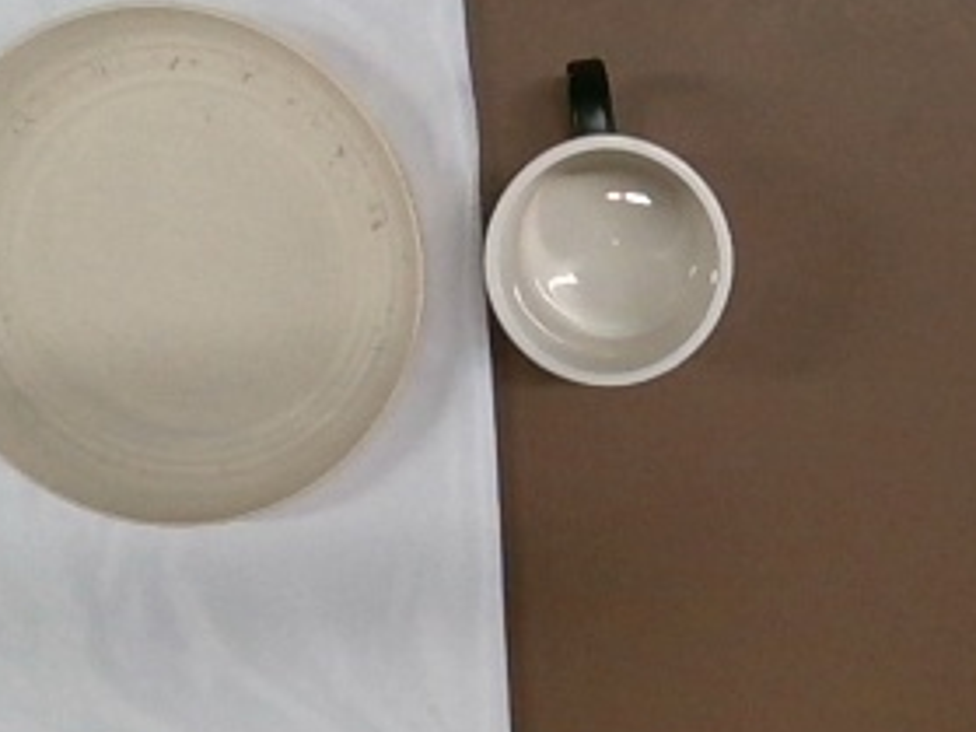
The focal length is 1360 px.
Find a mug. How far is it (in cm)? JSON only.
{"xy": [606, 260], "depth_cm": 59.3}
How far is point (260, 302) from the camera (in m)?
0.601
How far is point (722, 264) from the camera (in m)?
0.565
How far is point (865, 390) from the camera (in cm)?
60.3
